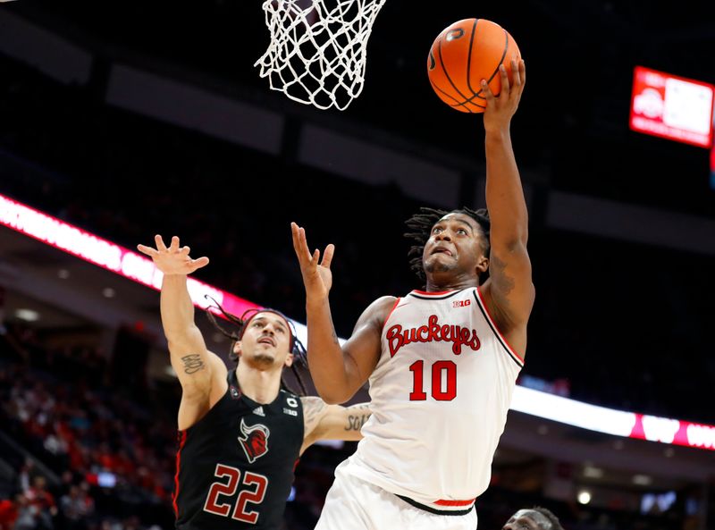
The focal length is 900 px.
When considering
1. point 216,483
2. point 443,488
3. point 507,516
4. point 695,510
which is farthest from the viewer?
point 695,510

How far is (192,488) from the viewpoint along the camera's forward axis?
413 cm

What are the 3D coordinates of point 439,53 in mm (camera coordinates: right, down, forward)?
(290, -752, 3178)

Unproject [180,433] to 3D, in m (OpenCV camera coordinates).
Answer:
(-0.86, 0.82, 4.34)

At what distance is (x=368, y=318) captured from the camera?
3355 mm

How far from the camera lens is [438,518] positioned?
9.86 ft

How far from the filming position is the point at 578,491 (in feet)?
70.4

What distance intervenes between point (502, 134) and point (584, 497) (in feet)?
66.1

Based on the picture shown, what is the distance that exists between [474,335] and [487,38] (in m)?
1.01

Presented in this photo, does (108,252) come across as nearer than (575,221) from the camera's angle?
Yes

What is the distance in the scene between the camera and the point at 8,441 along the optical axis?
35.3 ft

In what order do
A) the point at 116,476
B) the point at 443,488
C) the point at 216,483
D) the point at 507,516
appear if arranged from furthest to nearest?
1. the point at 507,516
2. the point at 116,476
3. the point at 216,483
4. the point at 443,488

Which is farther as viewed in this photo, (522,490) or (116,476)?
(522,490)

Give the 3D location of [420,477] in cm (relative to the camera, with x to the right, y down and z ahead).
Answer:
(21, 71, 297)

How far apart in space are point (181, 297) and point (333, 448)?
13681mm

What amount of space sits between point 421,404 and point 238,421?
1.55m

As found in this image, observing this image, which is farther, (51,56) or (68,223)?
(51,56)

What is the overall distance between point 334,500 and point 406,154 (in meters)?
18.4

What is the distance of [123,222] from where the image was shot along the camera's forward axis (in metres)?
13.7

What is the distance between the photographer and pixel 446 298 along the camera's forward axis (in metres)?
3.21

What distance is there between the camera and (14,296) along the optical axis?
17453mm

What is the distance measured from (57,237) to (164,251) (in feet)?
30.1

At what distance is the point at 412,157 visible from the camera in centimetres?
2122
